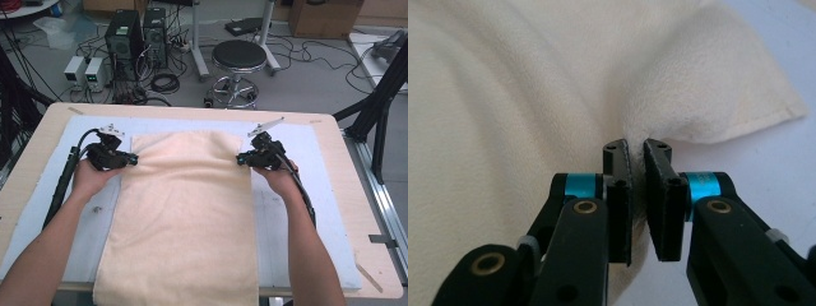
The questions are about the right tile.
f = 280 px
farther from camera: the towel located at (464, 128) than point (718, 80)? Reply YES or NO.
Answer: YES
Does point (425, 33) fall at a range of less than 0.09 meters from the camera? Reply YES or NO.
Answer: NO
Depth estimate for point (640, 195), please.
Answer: Along the camera's viewing axis, point (640, 195) is 0.103 meters out.
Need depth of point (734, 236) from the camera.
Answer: From where the picture was taken, point (734, 236) is about 0.061 meters away.
